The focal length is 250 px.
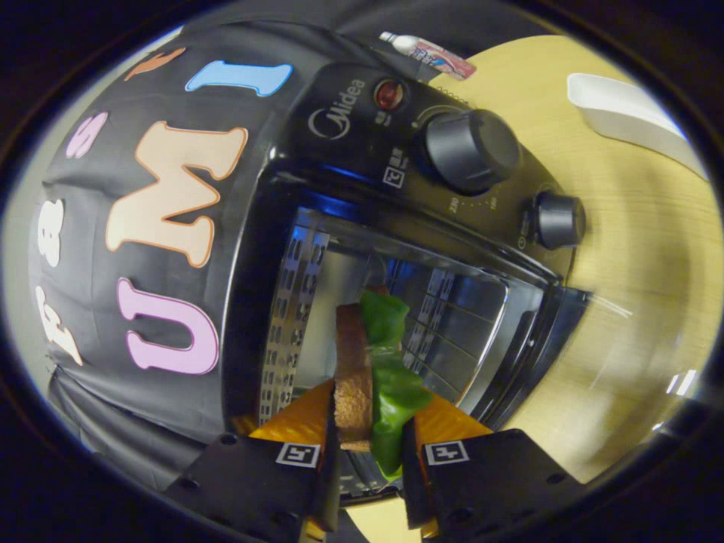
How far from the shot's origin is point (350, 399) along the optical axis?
87 millimetres

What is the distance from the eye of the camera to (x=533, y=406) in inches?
4.67

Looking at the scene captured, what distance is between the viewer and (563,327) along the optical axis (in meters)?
0.108

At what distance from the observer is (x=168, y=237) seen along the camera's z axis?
0.419 metres

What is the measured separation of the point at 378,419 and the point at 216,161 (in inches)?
23.76

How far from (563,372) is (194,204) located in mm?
646

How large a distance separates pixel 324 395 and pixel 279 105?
2.226 feet

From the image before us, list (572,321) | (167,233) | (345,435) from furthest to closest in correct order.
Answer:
(167,233) > (572,321) > (345,435)

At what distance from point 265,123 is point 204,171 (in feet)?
0.631

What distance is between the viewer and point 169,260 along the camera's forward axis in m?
0.428

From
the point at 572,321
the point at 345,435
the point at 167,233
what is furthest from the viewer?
the point at 167,233

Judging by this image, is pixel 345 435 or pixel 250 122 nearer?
pixel 345 435

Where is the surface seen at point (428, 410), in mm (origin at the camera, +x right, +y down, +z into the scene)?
(28, 69, 88)

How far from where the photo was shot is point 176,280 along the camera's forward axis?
0.442 m

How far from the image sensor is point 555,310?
0.115 m

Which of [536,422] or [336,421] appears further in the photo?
[536,422]

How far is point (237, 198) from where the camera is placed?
468 millimetres

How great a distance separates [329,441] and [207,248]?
522 millimetres

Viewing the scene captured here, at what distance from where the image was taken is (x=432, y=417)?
0.082m

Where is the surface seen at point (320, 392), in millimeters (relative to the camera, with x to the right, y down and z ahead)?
(-21, 68, 107)

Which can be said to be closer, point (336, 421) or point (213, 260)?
point (336, 421)

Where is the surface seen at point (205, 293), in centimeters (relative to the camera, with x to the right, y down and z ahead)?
(-34.9, 5.2, 47.0)

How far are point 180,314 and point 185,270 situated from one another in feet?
0.390
